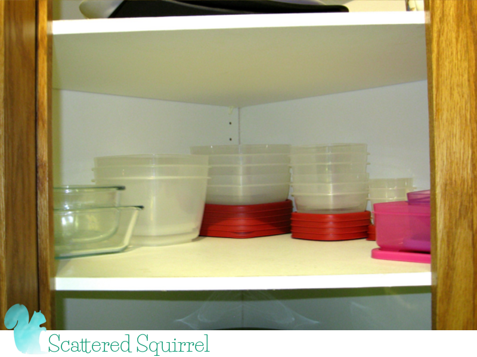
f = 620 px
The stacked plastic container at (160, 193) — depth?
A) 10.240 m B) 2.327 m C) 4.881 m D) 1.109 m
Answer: D
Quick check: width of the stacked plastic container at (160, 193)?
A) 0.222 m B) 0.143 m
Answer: A
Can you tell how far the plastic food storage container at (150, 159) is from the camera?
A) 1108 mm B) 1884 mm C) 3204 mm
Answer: A
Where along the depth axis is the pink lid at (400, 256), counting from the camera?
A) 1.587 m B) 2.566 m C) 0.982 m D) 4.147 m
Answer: C
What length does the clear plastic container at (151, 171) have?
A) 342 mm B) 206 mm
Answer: B
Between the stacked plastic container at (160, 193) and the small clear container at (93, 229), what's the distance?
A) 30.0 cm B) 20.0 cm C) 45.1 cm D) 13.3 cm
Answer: D
